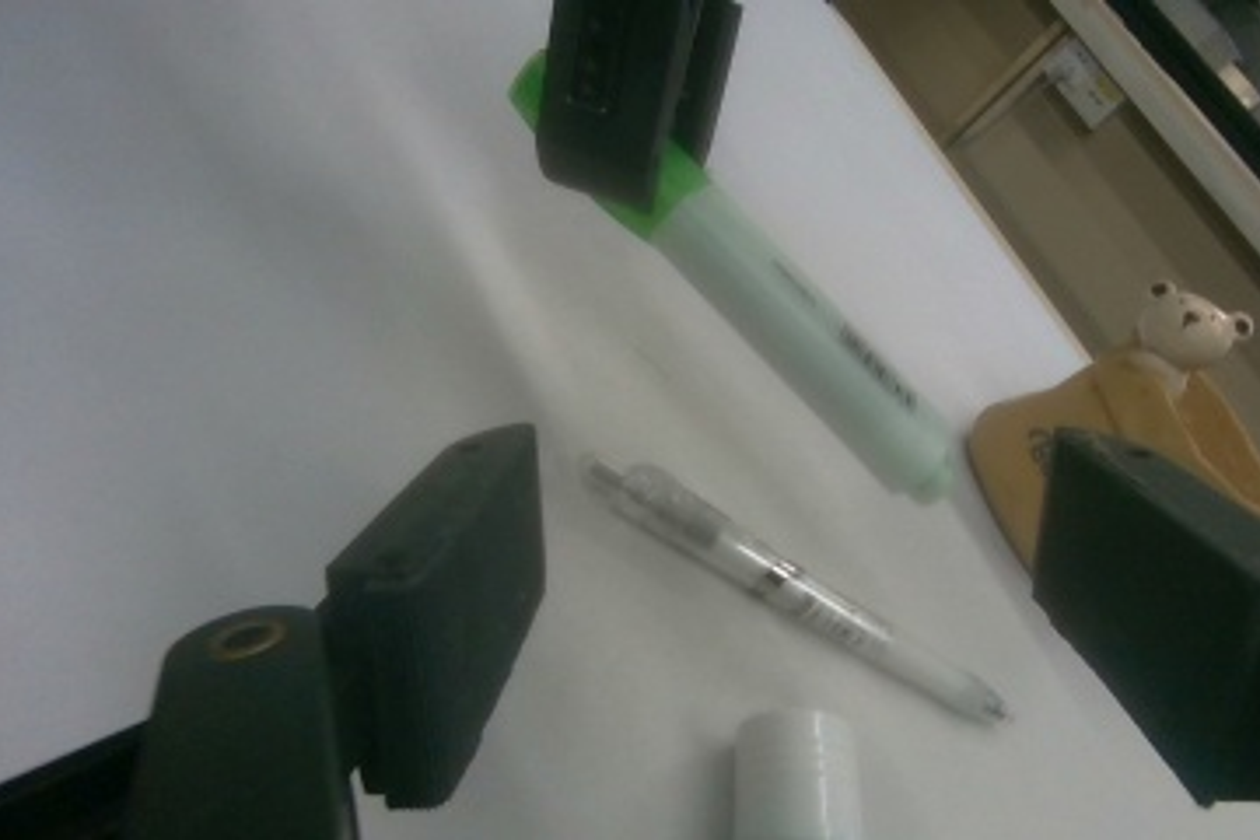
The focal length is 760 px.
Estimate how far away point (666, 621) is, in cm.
17.9
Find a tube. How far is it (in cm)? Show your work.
Position in the image: (792, 771)
Endpoints: (733, 773), (855, 773)
Size in the image = 855 - 733 = 122 px
True size ≈ 2.5 cm
Distance = focal length · true size / size in the image = 760 · 2.5 / 122 = 15.6 cm
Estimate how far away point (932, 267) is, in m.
0.407
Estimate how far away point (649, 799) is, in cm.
15.3
